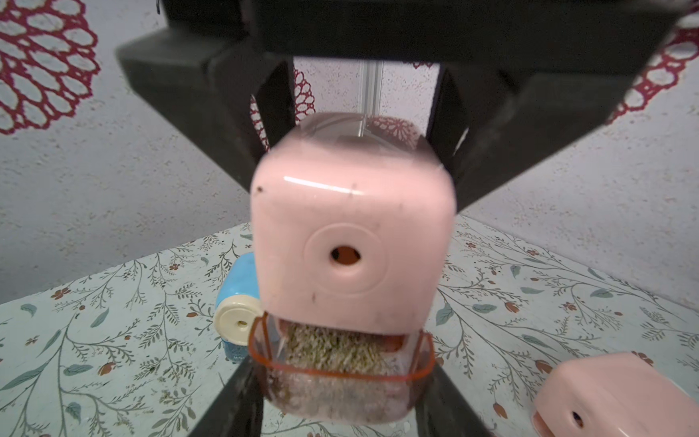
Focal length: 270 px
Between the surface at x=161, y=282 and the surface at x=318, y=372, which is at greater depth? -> the surface at x=161, y=282
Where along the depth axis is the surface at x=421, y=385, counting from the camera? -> 7.8cm
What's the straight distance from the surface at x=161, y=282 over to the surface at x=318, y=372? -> 35.7cm
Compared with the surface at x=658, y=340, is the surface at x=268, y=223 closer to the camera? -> yes
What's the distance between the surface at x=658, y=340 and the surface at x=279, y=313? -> 43.9cm
